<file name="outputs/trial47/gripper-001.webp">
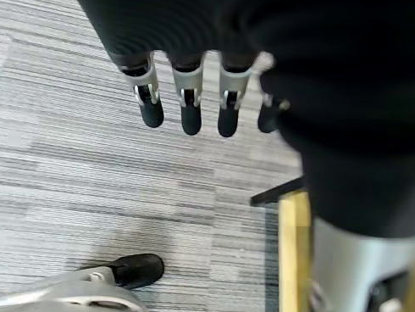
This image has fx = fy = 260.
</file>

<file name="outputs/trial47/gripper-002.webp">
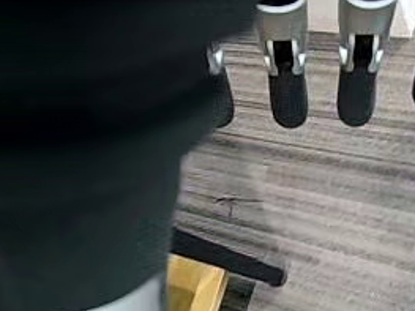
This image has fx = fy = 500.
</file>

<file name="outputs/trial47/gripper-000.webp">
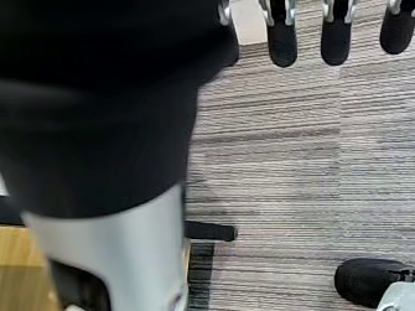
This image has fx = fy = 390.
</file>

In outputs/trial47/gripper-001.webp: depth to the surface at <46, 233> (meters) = 0.552
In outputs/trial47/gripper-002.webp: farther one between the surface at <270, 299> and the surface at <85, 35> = surface at <270, 299>
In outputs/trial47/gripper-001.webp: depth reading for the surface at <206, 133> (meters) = 0.683
